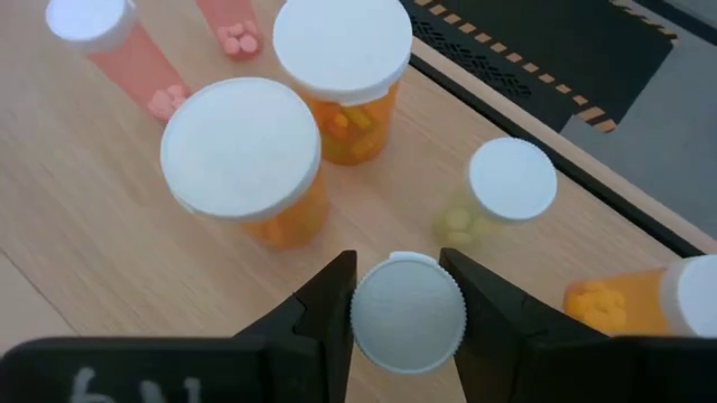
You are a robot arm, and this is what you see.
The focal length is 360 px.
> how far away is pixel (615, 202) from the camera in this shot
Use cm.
Somewhere near 18.2 cm.
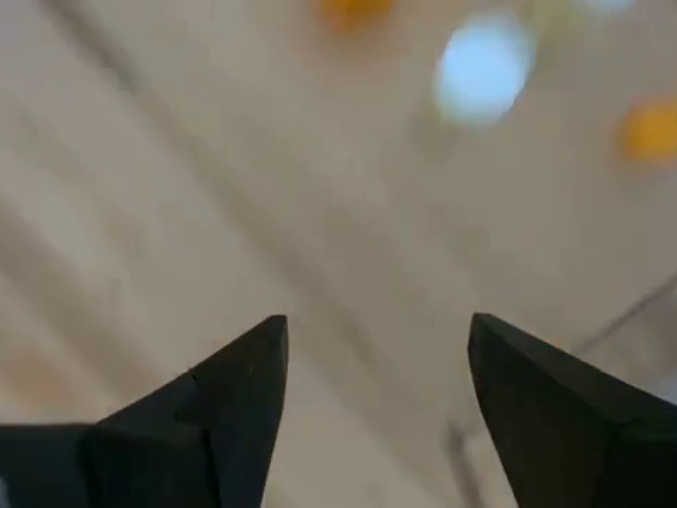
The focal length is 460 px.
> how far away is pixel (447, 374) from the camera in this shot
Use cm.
Somewhere near 21.5 cm.
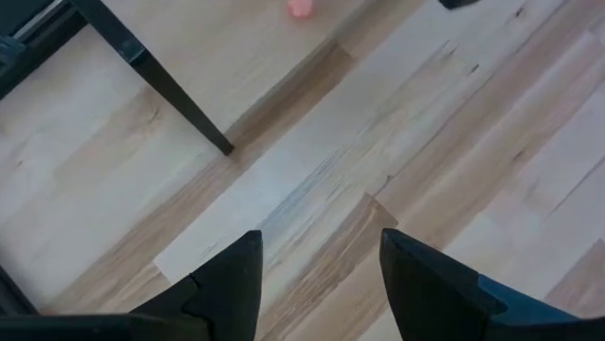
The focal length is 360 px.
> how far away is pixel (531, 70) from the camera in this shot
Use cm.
Somewhere near 34.7 cm.
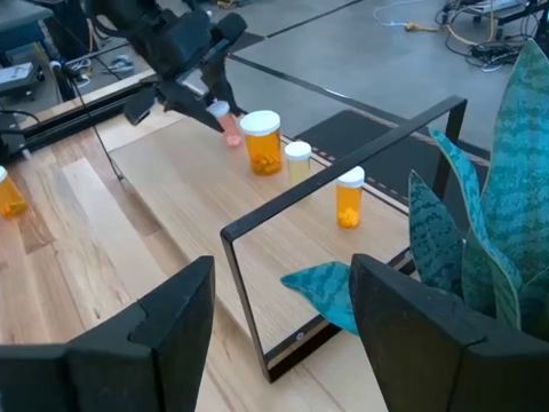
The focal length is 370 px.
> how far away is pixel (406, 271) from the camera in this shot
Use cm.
Somewhere near 35.4 cm.
